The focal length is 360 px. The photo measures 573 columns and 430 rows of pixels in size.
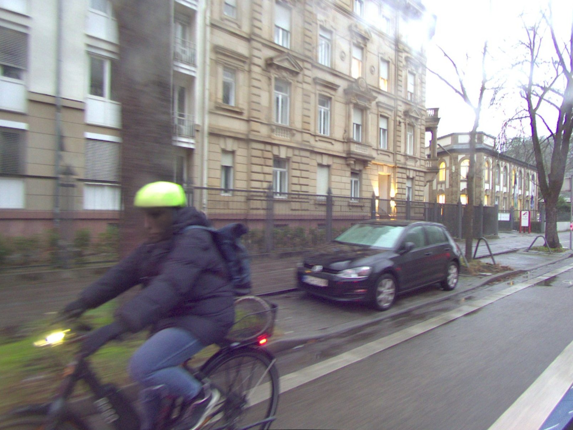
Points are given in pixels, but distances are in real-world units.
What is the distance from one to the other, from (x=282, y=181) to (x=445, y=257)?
12554 millimetres

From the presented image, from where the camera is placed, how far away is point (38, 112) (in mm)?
11718

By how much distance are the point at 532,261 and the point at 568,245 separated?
25.5 feet

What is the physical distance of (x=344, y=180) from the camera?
21451 millimetres

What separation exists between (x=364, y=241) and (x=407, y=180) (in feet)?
66.8

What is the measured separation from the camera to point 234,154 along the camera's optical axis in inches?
656

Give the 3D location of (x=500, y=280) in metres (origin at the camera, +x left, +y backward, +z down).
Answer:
(-5.29, -8.62, 1.55)

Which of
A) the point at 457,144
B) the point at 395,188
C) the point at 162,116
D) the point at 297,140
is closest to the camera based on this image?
the point at 162,116

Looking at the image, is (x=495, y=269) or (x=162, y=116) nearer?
(x=162, y=116)

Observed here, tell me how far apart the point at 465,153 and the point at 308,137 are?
23830mm

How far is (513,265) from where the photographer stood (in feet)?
33.2

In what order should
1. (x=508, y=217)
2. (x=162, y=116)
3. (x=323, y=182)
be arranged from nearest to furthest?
(x=162, y=116), (x=323, y=182), (x=508, y=217)

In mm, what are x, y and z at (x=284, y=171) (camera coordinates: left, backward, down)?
(80, -18971, -2263)

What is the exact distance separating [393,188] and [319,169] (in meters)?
7.22

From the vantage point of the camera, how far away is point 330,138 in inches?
808

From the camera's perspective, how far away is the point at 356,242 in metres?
6.80

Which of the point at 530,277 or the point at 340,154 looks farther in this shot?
the point at 340,154

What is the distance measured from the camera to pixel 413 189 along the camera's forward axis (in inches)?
1052

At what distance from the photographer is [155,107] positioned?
3.78 meters

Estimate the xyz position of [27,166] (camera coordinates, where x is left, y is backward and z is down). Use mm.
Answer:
(8226, -11584, -1483)

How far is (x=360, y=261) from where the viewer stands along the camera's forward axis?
5633mm

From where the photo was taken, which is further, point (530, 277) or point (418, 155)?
point (418, 155)

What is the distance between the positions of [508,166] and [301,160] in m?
32.9
